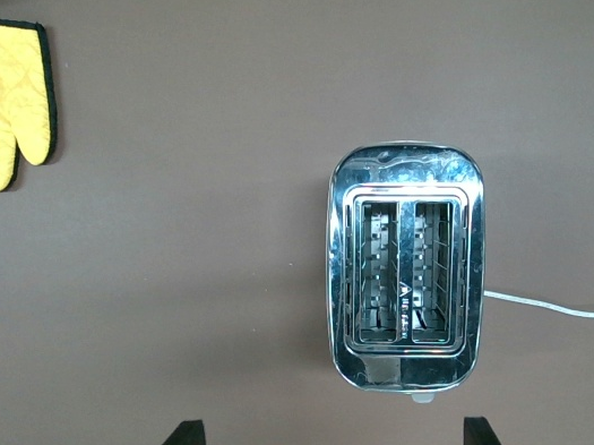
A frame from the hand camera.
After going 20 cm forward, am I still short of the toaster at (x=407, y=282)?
Yes.

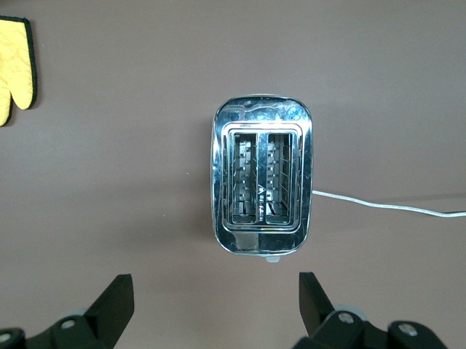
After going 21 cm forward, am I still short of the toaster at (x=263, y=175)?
Yes.

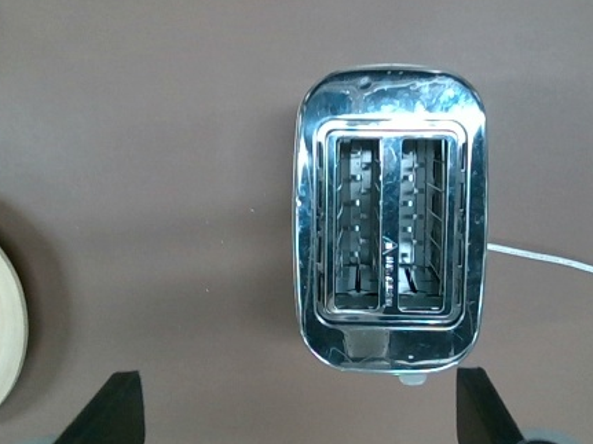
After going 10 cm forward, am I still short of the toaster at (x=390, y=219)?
Yes.

